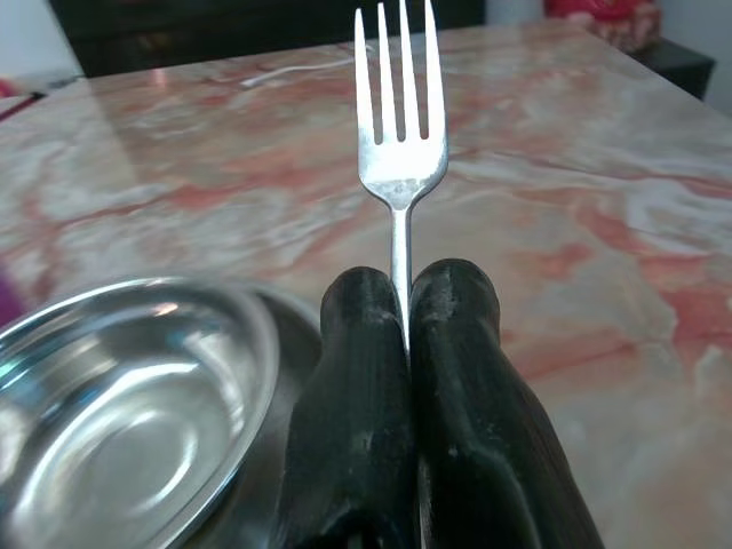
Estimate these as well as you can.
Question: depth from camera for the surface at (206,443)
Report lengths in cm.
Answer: 18.4

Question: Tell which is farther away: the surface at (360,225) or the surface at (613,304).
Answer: surface at (360,225)

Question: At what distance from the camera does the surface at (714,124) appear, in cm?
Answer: 37.5

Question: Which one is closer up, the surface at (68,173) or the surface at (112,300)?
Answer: surface at (112,300)

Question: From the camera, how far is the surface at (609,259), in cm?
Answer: 26.5

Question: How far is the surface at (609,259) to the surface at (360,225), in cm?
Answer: 15.8

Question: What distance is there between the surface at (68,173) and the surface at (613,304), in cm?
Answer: 51.5

